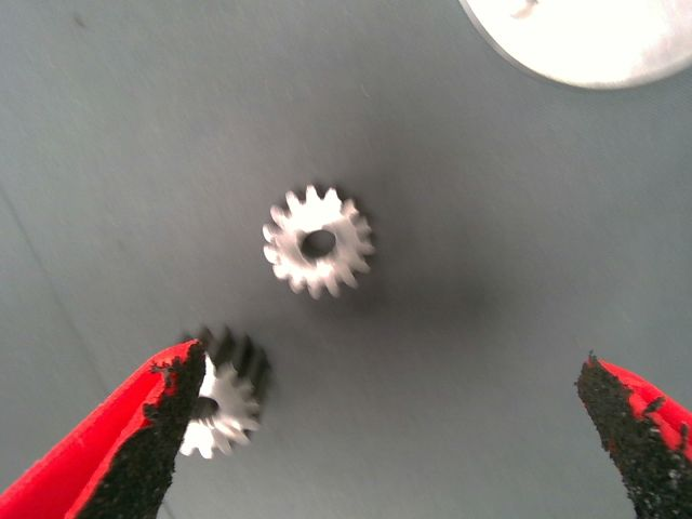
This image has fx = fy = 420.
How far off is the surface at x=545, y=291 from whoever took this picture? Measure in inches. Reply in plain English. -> The camera is separated from the surface at x=545, y=291 by 7.9 in.
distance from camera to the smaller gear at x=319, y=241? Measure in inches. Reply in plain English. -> In camera coordinates, the smaller gear at x=319, y=241 has a depth of 6.9 in.
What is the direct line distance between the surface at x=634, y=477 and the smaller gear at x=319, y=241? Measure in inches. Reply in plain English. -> The direct distance between the surface at x=634, y=477 and the smaller gear at x=319, y=241 works out to 5.0 in.
